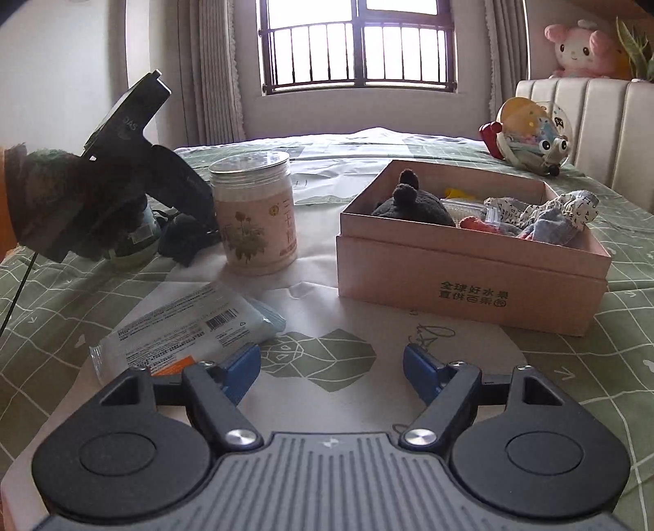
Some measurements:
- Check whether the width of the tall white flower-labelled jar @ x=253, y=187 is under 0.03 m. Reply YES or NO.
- NO
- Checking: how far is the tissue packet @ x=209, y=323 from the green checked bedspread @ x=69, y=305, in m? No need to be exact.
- 0.20 m
